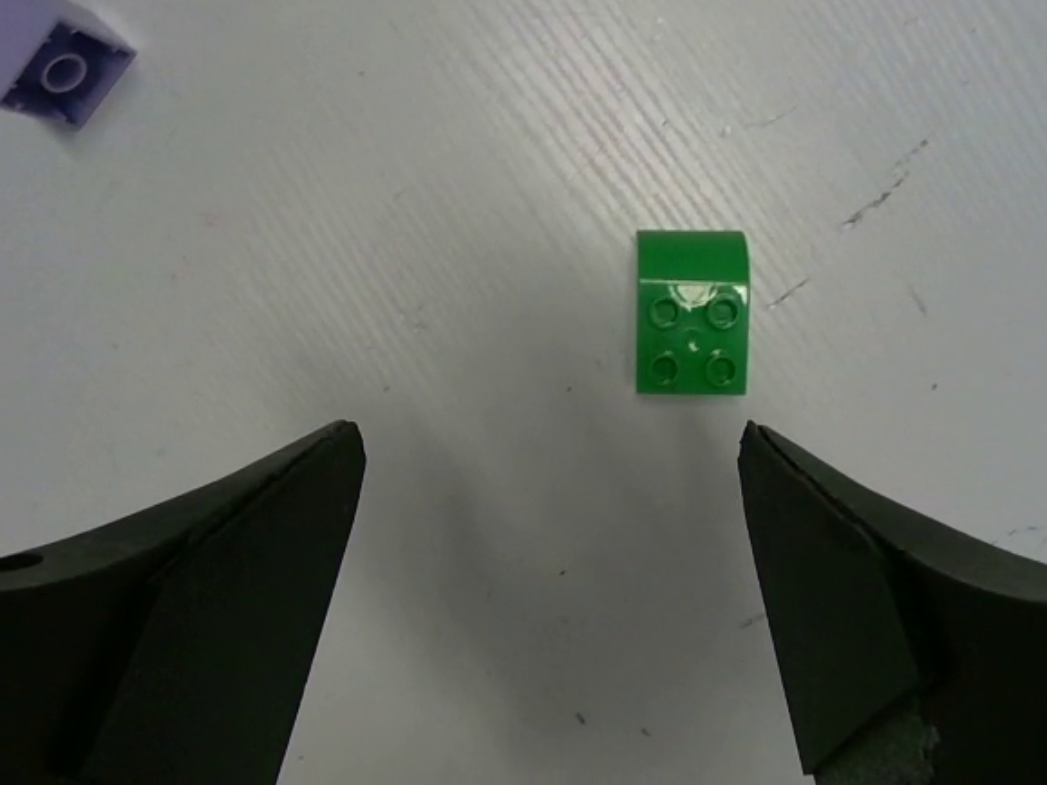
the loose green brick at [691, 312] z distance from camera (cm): 19.9
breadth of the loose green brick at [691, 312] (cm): 3.1
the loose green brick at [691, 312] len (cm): 4.7
